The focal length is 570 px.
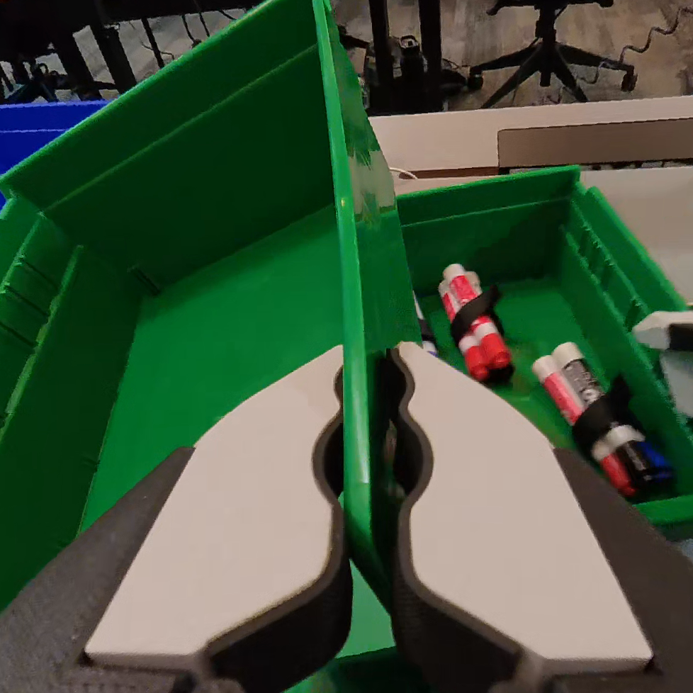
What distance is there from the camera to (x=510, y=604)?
6.6 cm

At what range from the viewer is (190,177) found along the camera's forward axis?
1.092ft

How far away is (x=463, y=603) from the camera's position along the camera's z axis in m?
0.07

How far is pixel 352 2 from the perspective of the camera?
3.70 metres

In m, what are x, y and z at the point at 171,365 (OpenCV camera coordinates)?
(-0.094, 0.013, 0.317)

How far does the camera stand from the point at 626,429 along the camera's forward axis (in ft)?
1.13

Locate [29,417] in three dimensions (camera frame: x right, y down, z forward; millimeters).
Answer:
(-146, 35, 272)

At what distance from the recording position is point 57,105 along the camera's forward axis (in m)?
0.62

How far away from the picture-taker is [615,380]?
0.38m

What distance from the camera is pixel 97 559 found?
7.5cm

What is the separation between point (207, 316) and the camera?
33.1 centimetres
